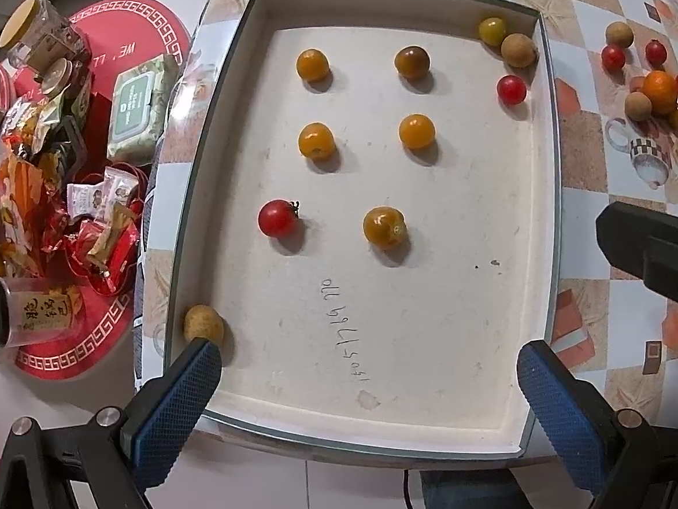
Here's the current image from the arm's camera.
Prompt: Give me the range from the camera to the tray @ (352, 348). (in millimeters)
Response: Roughly 199 millimeters.

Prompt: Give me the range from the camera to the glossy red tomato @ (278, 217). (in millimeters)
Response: Roughly 192 millimeters.

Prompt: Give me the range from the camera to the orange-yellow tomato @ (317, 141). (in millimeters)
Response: Roughly 199 millimeters.

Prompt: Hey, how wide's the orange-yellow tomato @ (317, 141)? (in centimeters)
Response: Roughly 2.1 centimeters.

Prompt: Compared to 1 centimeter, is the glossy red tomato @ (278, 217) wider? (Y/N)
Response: Y.

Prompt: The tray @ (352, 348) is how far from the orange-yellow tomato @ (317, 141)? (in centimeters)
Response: Roughly 12.1 centimeters.

